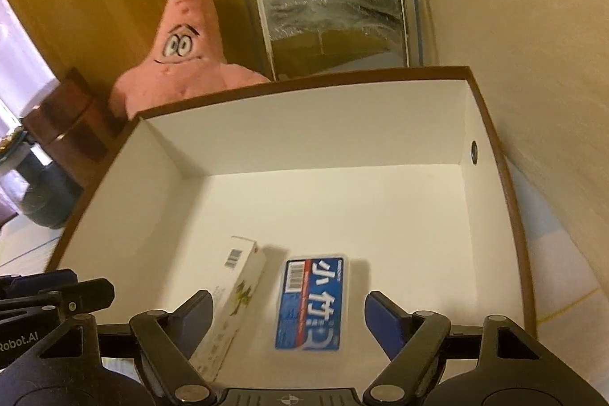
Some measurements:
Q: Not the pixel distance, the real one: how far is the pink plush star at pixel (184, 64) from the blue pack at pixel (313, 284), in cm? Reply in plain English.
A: The distance from the pink plush star at pixel (184, 64) to the blue pack at pixel (313, 284) is 28.2 cm.
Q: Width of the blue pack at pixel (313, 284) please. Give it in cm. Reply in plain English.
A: Side to side, the width of the blue pack at pixel (313, 284) is about 4.8 cm.
